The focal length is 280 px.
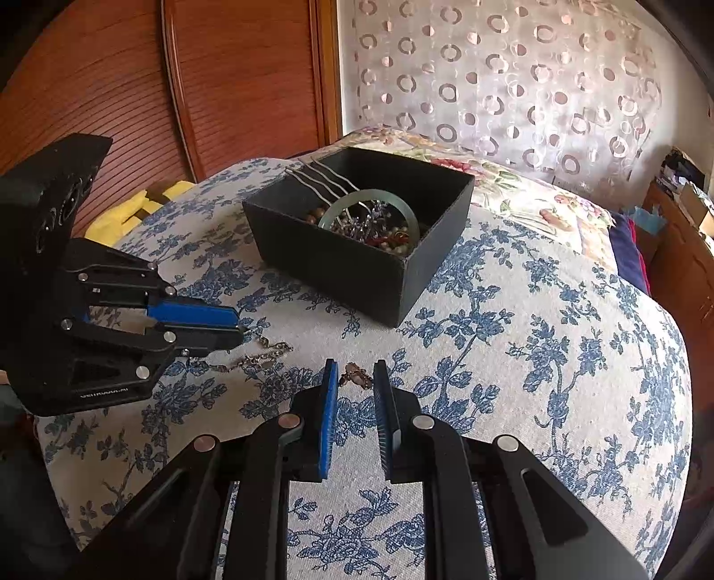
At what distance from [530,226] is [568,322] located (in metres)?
0.75

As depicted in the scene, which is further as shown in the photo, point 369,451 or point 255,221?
point 255,221

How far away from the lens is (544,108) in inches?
44.71

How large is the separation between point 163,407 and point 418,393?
0.519 feet

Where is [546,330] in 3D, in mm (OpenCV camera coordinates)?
(133, 21, 158)

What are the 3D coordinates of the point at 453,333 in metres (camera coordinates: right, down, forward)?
(0.061, 0.021, 0.163)

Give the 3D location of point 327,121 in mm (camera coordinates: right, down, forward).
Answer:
(-145, -932, 1201)

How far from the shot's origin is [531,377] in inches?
5.44

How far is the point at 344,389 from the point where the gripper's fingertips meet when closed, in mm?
20

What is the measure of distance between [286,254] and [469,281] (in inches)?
5.22

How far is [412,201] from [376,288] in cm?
11.9

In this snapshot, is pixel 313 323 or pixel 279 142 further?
pixel 279 142

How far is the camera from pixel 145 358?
10.4 centimetres

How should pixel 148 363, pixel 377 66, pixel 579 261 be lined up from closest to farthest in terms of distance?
1. pixel 148 363
2. pixel 579 261
3. pixel 377 66

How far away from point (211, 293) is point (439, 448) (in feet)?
0.64

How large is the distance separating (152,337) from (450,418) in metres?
0.16

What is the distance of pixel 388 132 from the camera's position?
1.22 m

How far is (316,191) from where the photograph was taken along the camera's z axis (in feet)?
0.74

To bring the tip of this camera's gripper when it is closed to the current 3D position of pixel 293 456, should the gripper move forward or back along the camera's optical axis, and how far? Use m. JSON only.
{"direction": "back", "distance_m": 0.061}

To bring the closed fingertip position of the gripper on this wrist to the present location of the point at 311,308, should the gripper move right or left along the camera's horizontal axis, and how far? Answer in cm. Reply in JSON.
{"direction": "left", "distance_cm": 3.1}

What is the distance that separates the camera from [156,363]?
107 mm

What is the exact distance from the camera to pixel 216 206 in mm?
297

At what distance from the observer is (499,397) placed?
5.24 inches

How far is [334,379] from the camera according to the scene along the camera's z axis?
105mm

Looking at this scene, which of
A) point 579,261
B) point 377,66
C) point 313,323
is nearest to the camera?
point 313,323

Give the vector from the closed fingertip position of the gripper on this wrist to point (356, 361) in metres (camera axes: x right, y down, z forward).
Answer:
(-0.001, -0.002, 0.026)

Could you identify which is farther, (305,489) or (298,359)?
(298,359)
